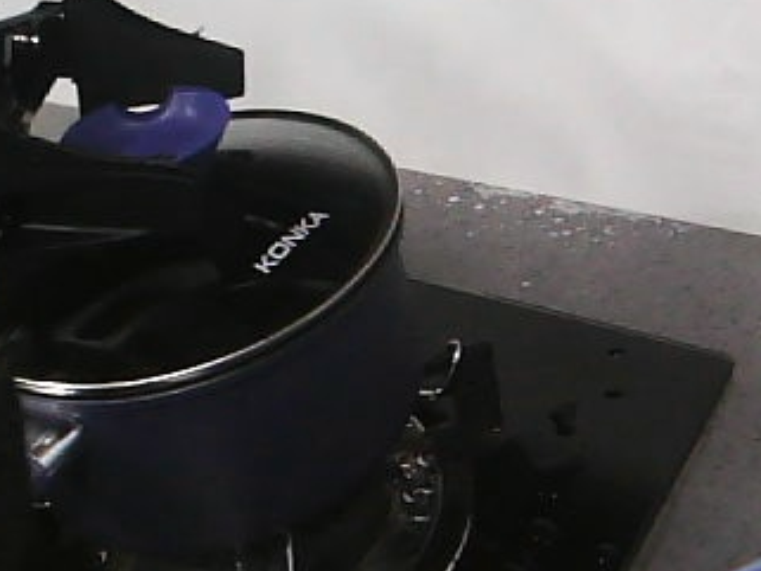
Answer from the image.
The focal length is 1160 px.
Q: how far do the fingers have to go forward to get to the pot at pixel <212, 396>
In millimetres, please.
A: Roughly 227 mm.
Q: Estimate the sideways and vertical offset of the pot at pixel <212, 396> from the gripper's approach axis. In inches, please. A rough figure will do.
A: Left by 3 in / down by 6 in.
